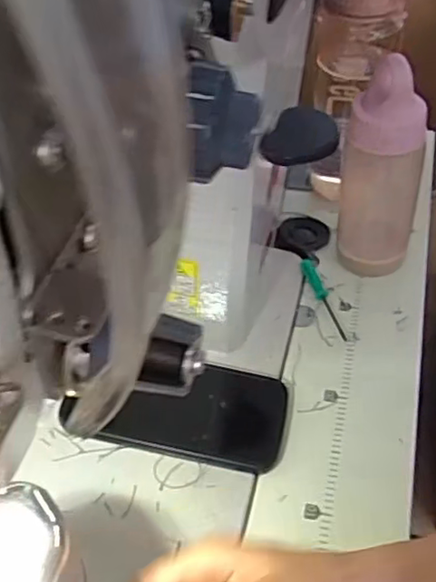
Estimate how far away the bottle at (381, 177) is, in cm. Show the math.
Edge pixels: (398, 53), (365, 276)
True span ≈ 19.6 cm
Span in the image = √((398 − 365)² + (276 − 53)²) = 225 px
Focal length ≈ 620 px
Depth = focal length × true span ÷ span in the image = 620 × 19.6 ÷ 225 = 54.0 cm
